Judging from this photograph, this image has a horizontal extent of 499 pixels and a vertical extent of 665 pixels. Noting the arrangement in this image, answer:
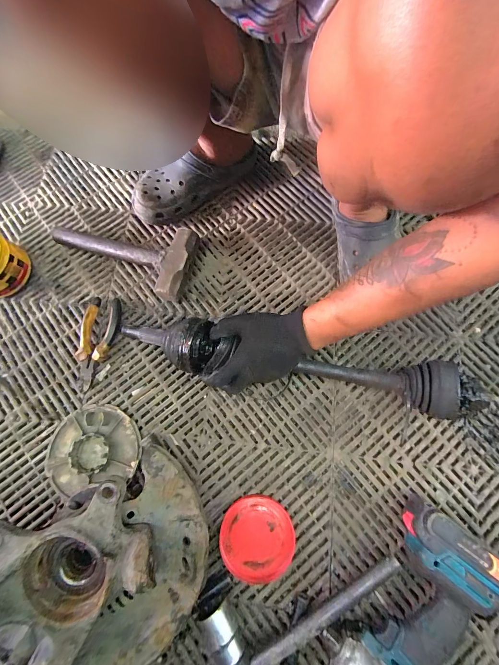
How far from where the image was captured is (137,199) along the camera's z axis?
0.49m

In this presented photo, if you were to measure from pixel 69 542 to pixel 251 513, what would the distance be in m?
0.22

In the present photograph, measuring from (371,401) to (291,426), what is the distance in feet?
0.43

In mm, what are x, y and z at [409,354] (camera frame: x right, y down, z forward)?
(261, 36, 455)

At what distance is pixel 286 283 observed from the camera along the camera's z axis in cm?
49.9

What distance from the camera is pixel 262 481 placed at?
415 millimetres

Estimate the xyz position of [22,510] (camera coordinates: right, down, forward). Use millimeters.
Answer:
(-328, 256, 402)

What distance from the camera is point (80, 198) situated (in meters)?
0.55

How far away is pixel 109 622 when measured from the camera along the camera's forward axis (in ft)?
1.04

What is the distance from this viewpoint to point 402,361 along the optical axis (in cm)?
45.4

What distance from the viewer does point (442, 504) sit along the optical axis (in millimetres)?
393

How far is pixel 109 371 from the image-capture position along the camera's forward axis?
0.46 m

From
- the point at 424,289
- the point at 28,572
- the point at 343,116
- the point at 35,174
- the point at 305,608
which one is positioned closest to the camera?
the point at 343,116

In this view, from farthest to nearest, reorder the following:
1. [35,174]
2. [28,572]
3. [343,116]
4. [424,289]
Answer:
1. [35,174]
2. [28,572]
3. [424,289]
4. [343,116]

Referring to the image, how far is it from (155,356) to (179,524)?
0.810ft

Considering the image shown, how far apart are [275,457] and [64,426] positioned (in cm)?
33.0

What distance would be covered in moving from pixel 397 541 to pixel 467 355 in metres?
0.30

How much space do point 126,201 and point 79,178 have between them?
11.5 centimetres

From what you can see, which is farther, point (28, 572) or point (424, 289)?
point (28, 572)

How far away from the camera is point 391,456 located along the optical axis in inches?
16.40

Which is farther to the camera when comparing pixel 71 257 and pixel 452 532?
pixel 71 257

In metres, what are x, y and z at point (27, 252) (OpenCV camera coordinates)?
(-0.407, -0.146, 0.510)

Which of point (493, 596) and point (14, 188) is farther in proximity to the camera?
point (14, 188)
